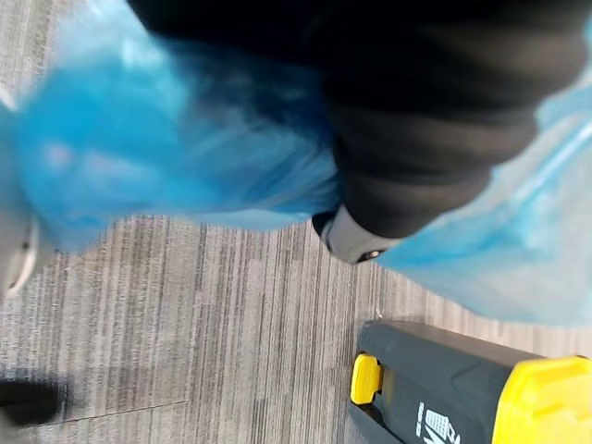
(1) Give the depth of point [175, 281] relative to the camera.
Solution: 21.9 inches
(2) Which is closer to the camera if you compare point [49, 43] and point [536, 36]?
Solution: point [536, 36]
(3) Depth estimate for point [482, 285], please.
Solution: 4.0 inches
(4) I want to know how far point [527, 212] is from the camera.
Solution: 3.3 inches
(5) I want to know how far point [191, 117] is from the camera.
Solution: 2.8 inches
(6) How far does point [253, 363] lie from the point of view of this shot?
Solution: 25.4 inches
